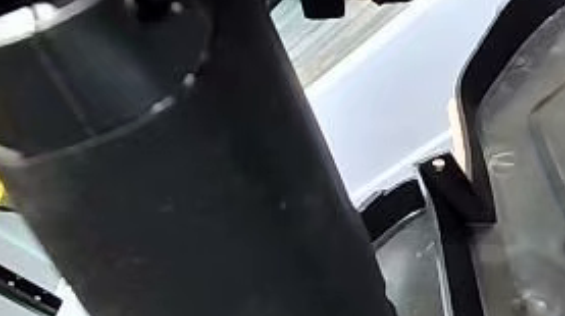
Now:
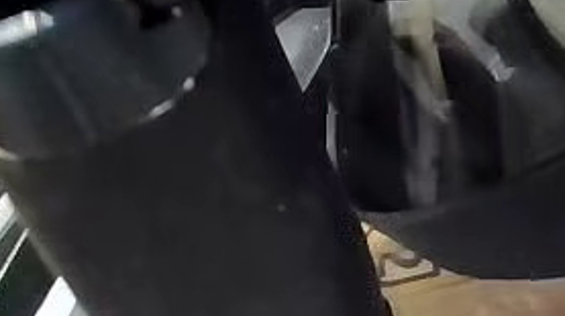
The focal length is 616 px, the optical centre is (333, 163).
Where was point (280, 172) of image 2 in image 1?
on the gripper
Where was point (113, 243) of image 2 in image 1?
on the gripper
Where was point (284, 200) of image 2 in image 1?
on the gripper
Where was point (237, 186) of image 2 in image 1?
on the gripper
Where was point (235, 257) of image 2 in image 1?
on the gripper
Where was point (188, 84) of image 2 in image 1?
on the gripper
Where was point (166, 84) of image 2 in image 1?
on the gripper
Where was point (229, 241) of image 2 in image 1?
on the gripper
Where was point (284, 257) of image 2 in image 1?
on the gripper
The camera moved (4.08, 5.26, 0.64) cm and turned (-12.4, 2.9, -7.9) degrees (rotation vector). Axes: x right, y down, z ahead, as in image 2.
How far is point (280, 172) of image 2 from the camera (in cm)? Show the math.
Match in image 1: it moves with the camera, so can't triangulate
Depth by eye ≈ 7.2 cm
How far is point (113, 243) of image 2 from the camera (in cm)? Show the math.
Match in image 1: it moves with the camera, so can't triangulate
Depth by eye ≈ 6.9 cm
